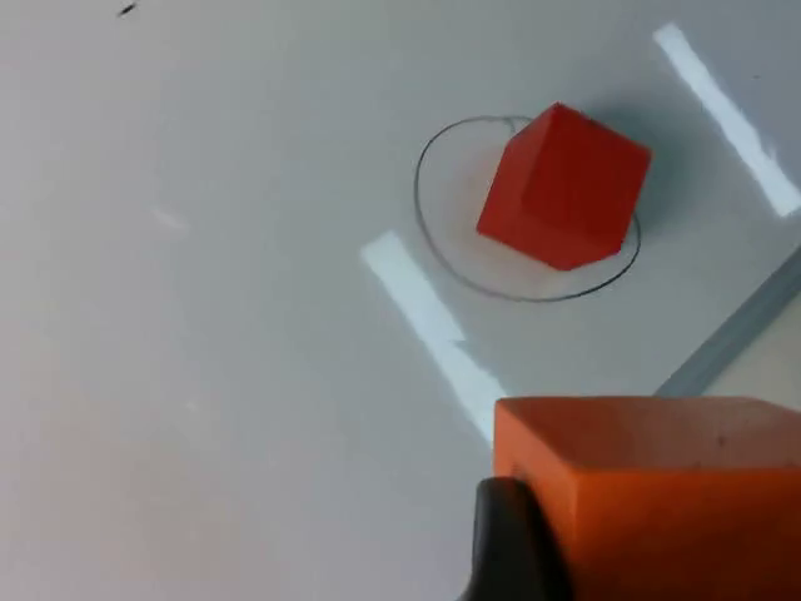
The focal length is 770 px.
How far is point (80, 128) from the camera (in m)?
0.33
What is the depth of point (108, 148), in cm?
33.4
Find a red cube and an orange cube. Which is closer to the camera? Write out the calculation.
Red cube: pixel (568, 178), depth ≈ 32.7 cm
Orange cube: pixel (668, 497), depth ≈ 9.1 cm
Compare the depths: 9.1 < 32.7
Closer: orange cube
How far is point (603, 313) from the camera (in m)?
0.38
